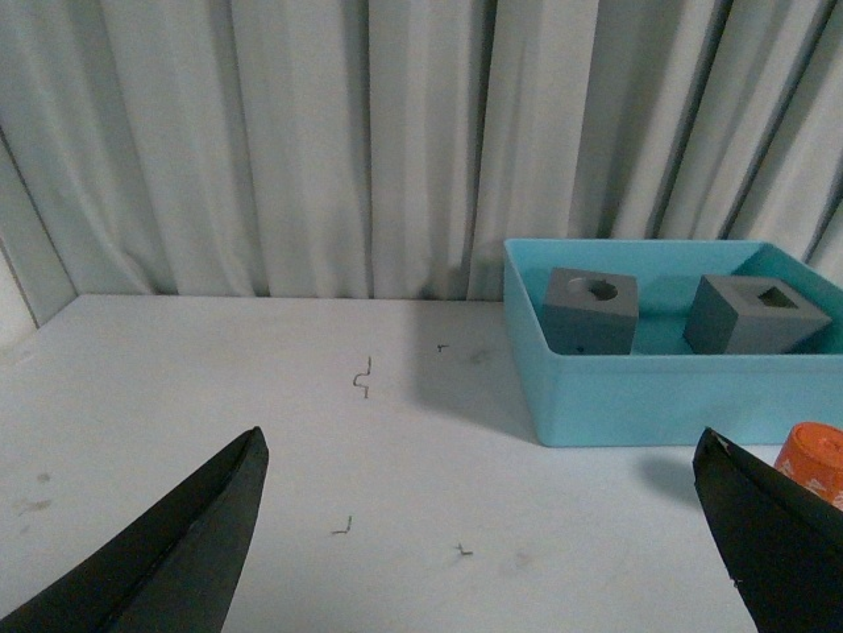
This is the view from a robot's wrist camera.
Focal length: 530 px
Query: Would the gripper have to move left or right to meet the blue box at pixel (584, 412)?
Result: right
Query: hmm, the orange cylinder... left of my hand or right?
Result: right
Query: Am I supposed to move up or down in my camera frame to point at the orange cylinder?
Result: down
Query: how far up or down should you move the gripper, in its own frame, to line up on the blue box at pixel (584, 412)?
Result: 209 mm down
